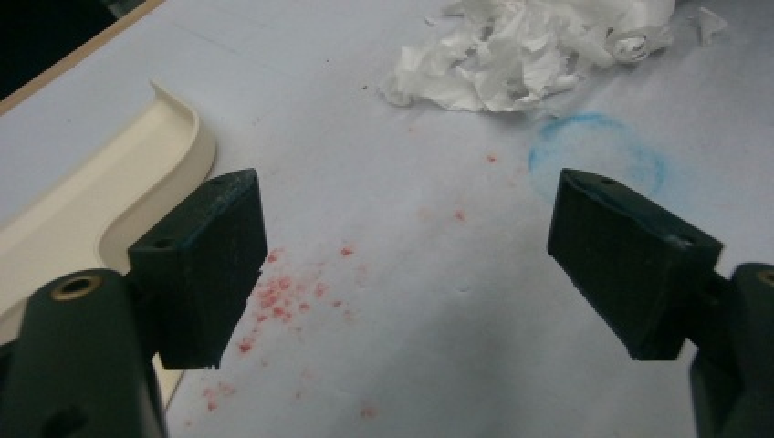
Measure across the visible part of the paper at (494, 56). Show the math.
Real span ≈ 11.0 cm
Endpoints: (398, 56), (647, 56)
Span in the image = 647 - 398 = 249 px
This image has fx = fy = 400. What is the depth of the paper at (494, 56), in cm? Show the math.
Distance from the camera = focal length × real span / span in the image = 400 × 11.0 / 249 = 17.7 cm
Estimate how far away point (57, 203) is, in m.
0.226
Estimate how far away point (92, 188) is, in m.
0.225
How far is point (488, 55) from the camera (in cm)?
17.5
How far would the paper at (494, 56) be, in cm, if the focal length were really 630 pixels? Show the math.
Distance from the camera = focal length × real span / span in the image = 630 × 11.0 / 249 = 27.8 cm
